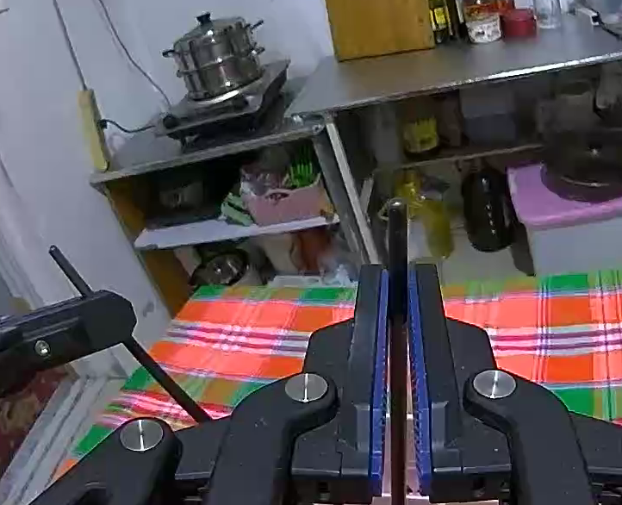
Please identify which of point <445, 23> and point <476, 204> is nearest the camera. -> point <445, 23>
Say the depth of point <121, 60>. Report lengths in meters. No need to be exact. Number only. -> 1.6
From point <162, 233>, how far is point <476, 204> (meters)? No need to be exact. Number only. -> 1.0
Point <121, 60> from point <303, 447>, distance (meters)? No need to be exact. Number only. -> 1.8
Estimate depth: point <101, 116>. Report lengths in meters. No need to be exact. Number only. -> 1.5
